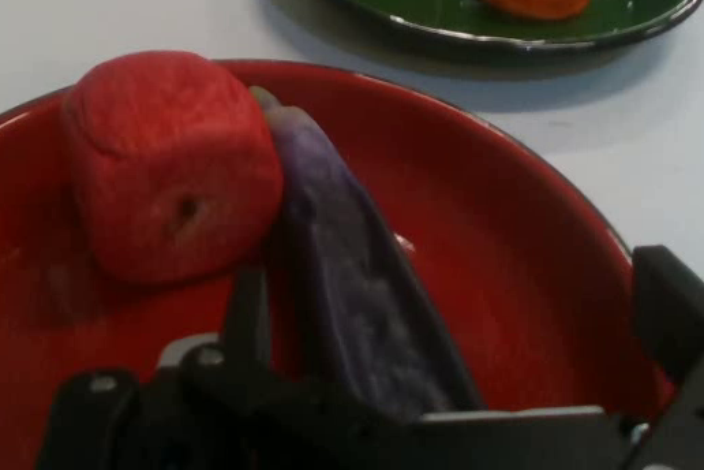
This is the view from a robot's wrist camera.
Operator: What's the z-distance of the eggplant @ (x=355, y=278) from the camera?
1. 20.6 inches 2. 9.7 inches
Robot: 2
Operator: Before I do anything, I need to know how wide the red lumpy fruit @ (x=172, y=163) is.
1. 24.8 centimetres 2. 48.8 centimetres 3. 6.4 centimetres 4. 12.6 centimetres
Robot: 3
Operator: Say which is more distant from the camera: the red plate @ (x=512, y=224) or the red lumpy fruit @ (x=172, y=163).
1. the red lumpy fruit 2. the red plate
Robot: 2
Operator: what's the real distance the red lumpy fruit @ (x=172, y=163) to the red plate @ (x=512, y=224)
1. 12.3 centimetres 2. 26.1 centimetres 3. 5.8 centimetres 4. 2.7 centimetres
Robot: 1
